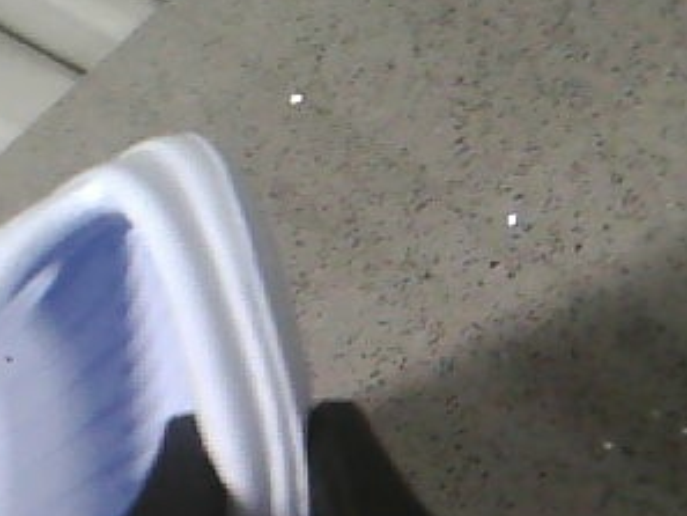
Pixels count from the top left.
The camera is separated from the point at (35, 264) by 15.3 centimeters.
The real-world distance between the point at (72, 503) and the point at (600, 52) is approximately 27.7 centimeters.
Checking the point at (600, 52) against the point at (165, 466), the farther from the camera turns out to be the point at (600, 52).
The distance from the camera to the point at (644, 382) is 32.5 centimeters.
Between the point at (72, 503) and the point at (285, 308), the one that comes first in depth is the point at (285, 308).
